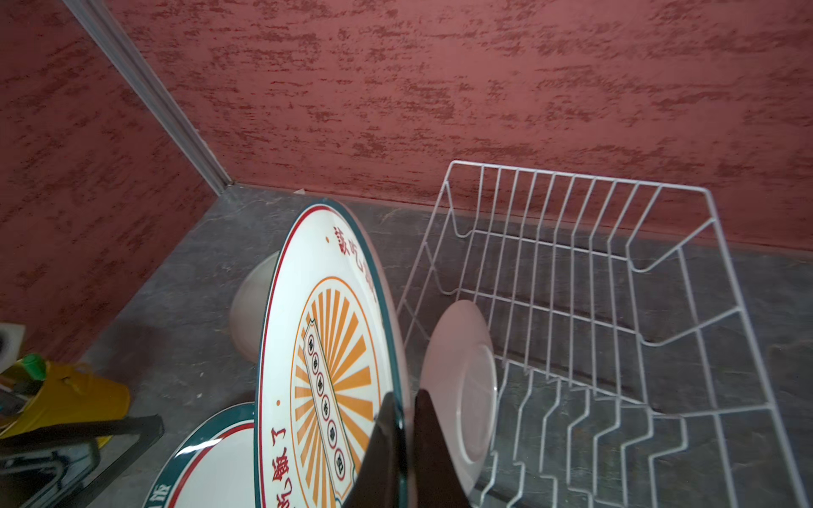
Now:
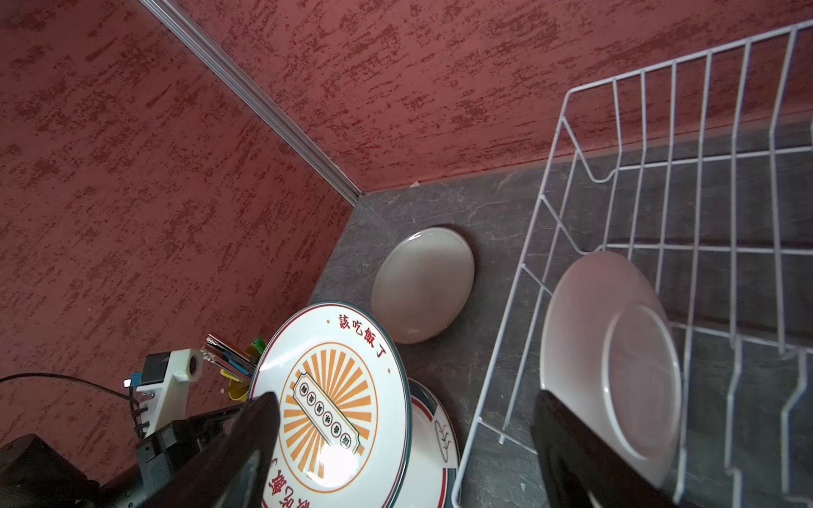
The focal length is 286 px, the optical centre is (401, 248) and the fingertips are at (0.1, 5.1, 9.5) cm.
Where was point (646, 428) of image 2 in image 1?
[476, 439]
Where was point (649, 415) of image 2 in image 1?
[478, 428]
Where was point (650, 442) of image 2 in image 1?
[477, 449]
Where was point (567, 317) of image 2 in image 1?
[441, 354]
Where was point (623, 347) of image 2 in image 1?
[469, 377]
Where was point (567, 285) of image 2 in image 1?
[444, 328]
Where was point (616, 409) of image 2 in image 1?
[462, 427]
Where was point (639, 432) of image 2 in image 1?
[472, 442]
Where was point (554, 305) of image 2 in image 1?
[434, 344]
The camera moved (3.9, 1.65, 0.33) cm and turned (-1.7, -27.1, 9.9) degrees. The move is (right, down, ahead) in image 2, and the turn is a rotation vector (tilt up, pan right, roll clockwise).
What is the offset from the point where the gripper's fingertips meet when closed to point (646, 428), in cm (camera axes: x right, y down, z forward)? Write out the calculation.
Match in image 1: (476, 439)
Lens distortion: small, but non-square pixels can throw off triangulation
Depth ≈ 20.4 cm
Right of the camera ≈ 17.5 cm
Down from the camera ≈ 12.0 cm
From the fingertips = (right, down, depth) - fingertips = (17.5, 12.0, 20.4) - (0.1, 5.1, 9.5) = (17.4, 6.9, 10.9) cm
Between the fingers? no
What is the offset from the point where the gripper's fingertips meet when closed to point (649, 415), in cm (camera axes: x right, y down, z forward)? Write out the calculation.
Match in image 1: (478, 428)
Lens distortion: small
With the camera's turn undone = (478, 428) rotated by (1.7, 27.1, -9.9) degrees = (700, 439)
Shift in x = 700 - 649 = 51 px
Pixels from centre = 700 - 401 = 299 px
Depth = (focal length · move right - pixels from centre · move ahead) / shift = (286 · 3.9 - 299 · 0.33) / 51 = (1115.4 - 98.67) / 51 = 1016.73 / 51 = 19.9 cm
Right of the camera ≈ 17.3 cm
Down from the camera ≈ 10.8 cm
From the fingertips = (right, down, depth) - fingertips = (17.3, 10.8, 19.9) - (0.1, 5.1, 9.5) = (17.2, 5.7, 10.4) cm
Between the fingers? no
